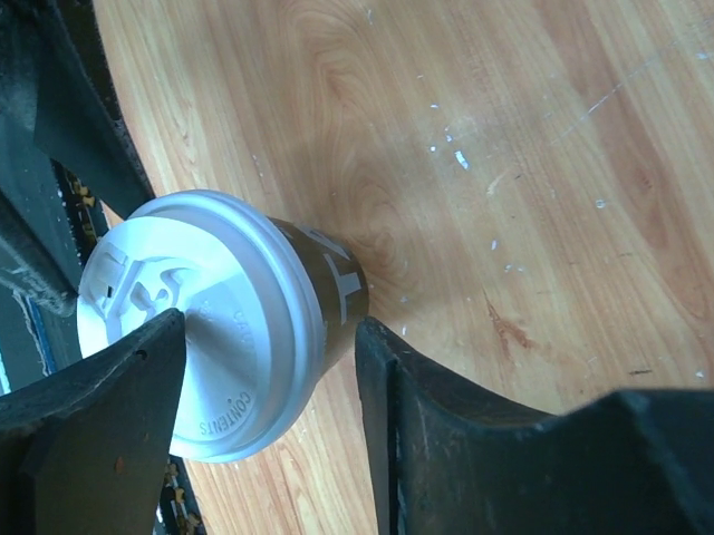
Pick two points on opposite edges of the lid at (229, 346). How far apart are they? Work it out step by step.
True size ≈ 7.9 cm
Endpoints: (119, 224), (295, 419)
Size in pixels = √((295 - 119)² + (419 - 224)²) = 263 px
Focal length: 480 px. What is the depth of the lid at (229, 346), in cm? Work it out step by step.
Distance = focal length × true size / size in pixels = 480 × 7.9 / 263 = 14.4 cm
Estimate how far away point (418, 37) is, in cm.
20.7
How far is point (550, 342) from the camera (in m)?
0.19
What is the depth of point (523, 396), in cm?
19.7
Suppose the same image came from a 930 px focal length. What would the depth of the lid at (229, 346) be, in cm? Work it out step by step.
Distance = focal length × true size / size in pixels = 930 × 7.9 / 263 = 27.9 cm
